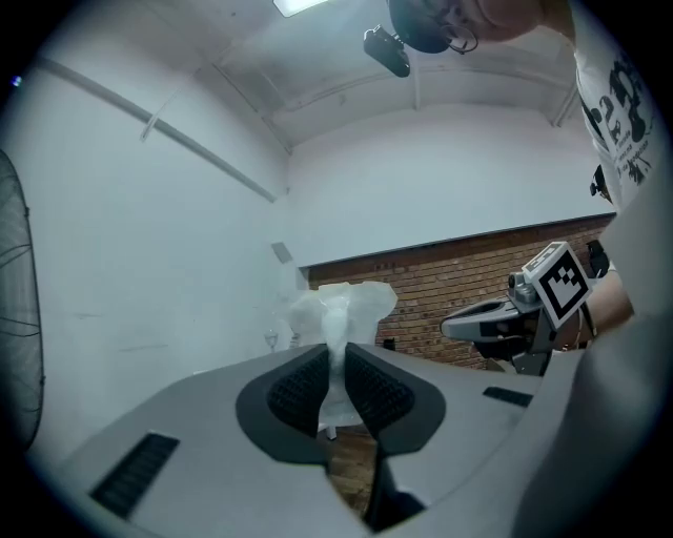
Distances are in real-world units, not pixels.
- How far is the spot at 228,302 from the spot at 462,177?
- 2.44 m.
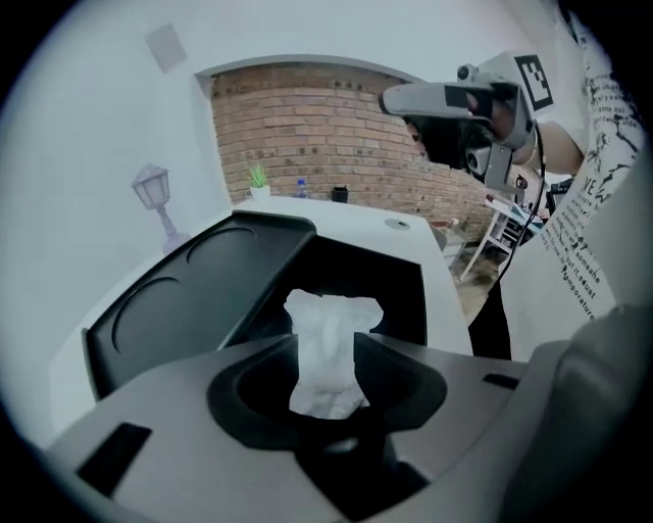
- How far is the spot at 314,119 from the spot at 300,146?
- 0.21 m.
